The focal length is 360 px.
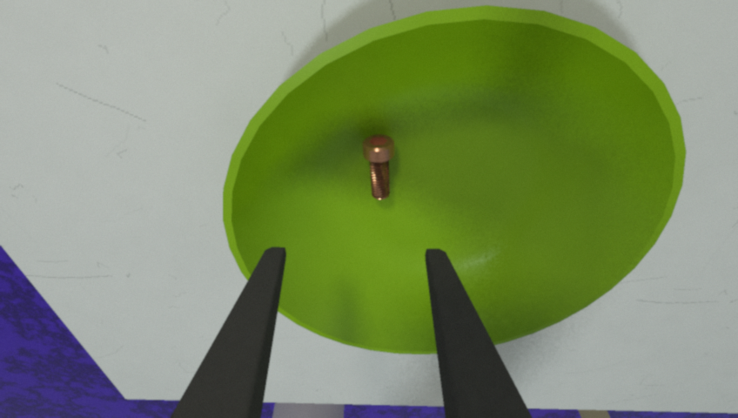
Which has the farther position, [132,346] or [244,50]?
[132,346]

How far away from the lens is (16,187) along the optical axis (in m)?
0.164

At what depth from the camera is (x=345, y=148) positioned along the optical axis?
0.148 meters

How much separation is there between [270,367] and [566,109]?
0.256m

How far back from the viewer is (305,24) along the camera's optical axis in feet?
0.400

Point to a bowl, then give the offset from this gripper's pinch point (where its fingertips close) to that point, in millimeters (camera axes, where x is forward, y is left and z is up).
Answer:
(473, 174), offset (52, -49, 27)

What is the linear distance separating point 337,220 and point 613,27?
0.422 feet

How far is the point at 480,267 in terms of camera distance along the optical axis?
0.615 ft

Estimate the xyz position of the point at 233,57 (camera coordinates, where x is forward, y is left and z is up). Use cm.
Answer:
(12.9, 4.8, 5.4)

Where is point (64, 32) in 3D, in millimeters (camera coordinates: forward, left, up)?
(123, 103, 60)

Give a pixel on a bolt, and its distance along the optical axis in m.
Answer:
[379,159], 0.137 m

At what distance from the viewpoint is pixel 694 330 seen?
0.246 meters

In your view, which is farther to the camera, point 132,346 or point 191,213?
point 132,346

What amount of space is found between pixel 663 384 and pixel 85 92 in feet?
1.404

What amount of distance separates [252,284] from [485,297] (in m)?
0.134

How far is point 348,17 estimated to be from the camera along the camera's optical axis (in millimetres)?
121

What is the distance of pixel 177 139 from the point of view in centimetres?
14.9

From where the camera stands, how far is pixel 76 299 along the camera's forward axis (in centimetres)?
21.7

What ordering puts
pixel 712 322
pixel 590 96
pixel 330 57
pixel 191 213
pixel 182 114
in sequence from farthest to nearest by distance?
pixel 712 322 → pixel 191 213 → pixel 182 114 → pixel 590 96 → pixel 330 57
